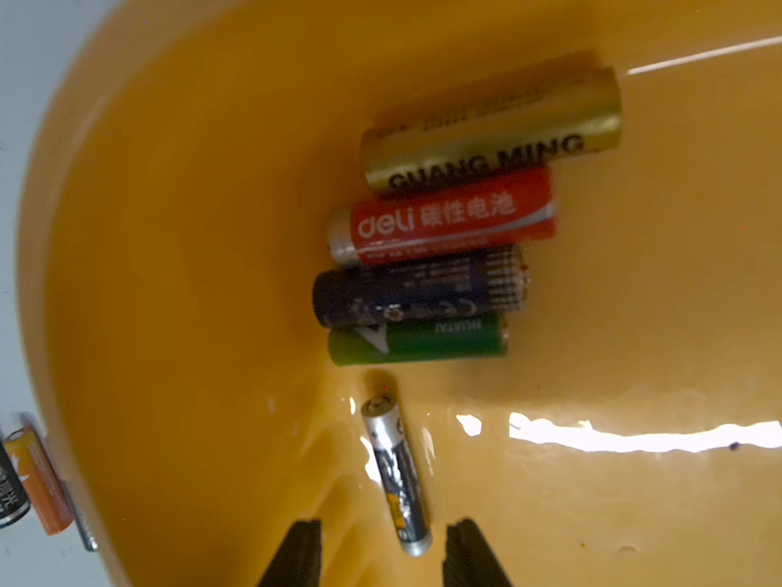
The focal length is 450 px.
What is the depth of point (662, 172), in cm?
8.8
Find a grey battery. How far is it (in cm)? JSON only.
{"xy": [380, 412], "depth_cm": 11.9}
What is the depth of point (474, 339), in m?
0.097
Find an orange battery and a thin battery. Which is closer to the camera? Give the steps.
Orange battery: at (34, 470), depth ≈ 18.5 cm
Thin battery: at (411, 342), depth ≈ 10.3 cm
Depths: 10.3 < 18.5
Closer: thin battery
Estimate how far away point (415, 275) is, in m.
0.097
